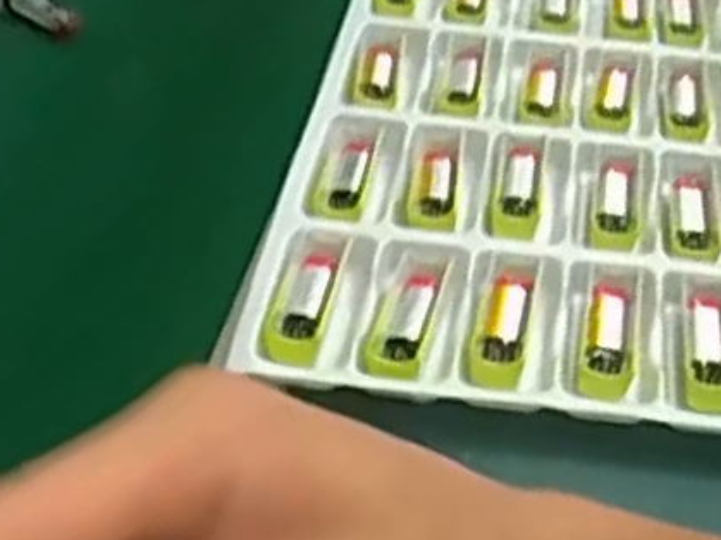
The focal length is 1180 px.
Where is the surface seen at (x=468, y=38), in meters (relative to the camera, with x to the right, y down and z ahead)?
(0.072, -0.152, 0.783)

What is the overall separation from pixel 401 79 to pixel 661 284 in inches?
8.99

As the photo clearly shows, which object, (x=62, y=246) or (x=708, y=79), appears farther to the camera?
(x=62, y=246)

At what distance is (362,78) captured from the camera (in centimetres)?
74.6

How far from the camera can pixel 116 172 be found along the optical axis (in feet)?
3.17

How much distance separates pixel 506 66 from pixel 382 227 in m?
0.19

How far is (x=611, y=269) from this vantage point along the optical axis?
0.61 metres

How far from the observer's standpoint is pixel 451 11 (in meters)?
0.81

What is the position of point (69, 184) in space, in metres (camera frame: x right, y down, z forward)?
(-0.222, -0.065, 0.946)

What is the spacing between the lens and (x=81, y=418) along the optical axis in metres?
0.93

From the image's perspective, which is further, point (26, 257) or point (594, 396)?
point (26, 257)

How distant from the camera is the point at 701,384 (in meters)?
0.56

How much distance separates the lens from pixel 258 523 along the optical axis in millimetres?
203

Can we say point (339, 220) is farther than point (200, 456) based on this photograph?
Yes

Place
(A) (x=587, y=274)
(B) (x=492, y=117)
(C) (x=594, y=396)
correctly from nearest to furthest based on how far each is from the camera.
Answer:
(C) (x=594, y=396) → (A) (x=587, y=274) → (B) (x=492, y=117)

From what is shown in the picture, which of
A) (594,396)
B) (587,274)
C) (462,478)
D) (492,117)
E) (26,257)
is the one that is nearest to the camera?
(462,478)

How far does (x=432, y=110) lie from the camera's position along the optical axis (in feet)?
2.38

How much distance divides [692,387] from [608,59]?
0.920 ft

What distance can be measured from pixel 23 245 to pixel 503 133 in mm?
418

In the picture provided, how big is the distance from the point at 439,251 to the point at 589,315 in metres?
0.09

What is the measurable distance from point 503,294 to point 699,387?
0.363 ft

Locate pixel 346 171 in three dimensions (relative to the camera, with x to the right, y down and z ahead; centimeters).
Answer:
(-0.7, -5.5, 67.5)

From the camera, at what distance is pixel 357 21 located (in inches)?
31.38
